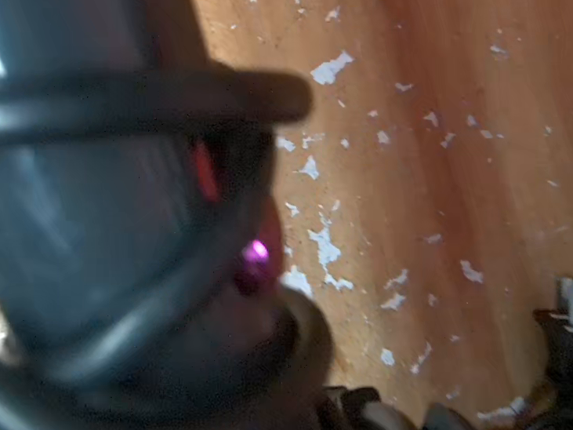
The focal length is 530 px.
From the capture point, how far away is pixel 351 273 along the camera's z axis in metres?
0.250

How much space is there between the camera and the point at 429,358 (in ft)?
0.832

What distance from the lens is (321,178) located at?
0.816ft

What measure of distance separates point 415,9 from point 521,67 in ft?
0.171

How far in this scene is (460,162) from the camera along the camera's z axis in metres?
0.256

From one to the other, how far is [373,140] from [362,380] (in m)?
0.097

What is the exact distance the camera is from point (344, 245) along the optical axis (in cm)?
24.9

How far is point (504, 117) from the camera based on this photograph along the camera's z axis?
259 millimetres

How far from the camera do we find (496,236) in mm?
258

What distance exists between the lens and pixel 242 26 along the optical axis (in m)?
0.245

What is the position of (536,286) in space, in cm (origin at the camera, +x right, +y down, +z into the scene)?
(10.2, 2.5, 26.0)

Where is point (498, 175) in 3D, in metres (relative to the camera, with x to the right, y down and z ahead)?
(0.089, -0.019, 0.258)

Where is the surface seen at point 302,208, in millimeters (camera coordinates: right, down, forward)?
(5, -4, 247)

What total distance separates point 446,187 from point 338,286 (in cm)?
6.3

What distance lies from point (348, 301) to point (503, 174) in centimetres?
8.6

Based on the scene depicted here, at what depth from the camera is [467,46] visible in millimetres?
258
